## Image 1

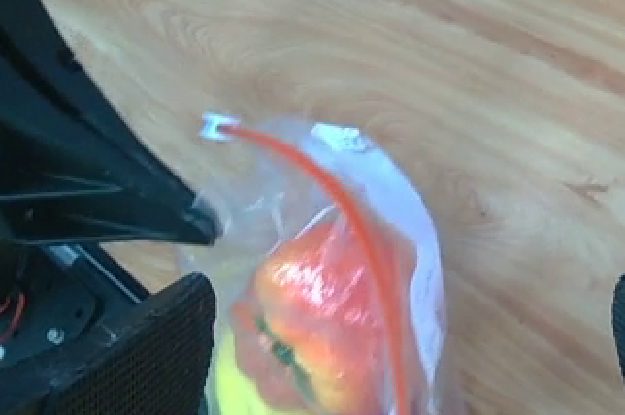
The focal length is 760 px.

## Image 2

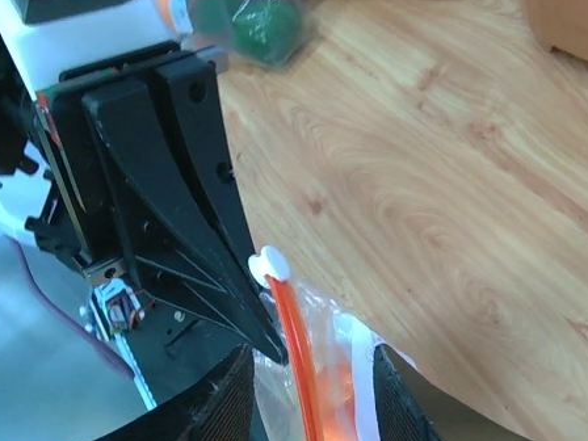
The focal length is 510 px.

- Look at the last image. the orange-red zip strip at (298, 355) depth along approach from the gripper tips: 0.024 m
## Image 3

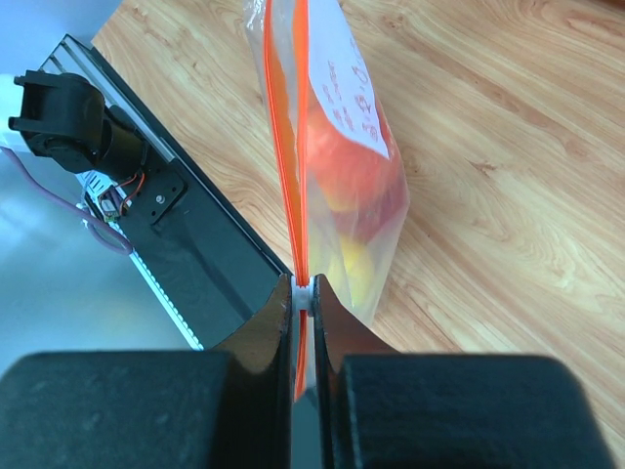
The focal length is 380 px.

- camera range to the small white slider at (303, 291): 0.131 m
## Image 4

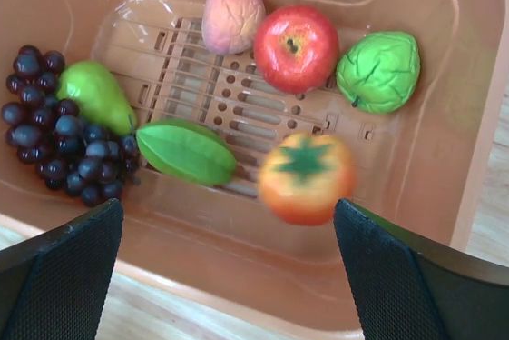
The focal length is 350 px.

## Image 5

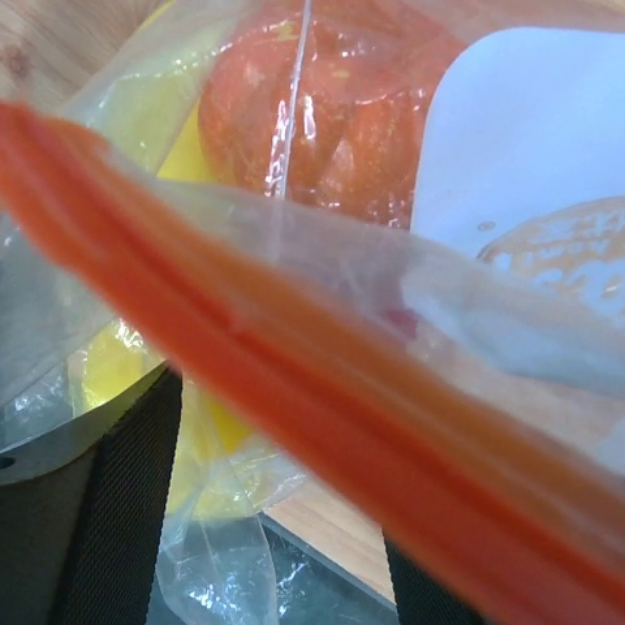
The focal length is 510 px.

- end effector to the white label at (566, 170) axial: 0.070 m
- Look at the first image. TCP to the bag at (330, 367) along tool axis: 0.049 m
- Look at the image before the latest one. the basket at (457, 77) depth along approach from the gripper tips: 0.117 m
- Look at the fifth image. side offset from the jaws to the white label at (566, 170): 0.104 m to the right
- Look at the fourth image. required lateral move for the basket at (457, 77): right
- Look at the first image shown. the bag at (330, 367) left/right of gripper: left
